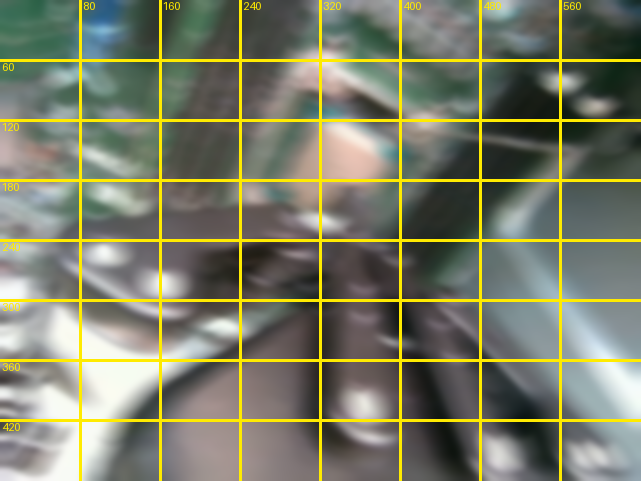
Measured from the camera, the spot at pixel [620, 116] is 17 centimeters away.
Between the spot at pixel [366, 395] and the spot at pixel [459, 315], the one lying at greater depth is the spot at pixel [459, 315].
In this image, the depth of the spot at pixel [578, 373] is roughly 14 centimeters.
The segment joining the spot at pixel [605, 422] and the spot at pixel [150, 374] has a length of 14 centimeters.
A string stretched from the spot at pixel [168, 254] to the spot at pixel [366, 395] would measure 4 centimeters.
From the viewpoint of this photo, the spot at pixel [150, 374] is 7 centimeters away.
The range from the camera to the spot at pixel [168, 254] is 8 centimeters.
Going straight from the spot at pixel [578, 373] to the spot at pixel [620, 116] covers 11 centimeters.
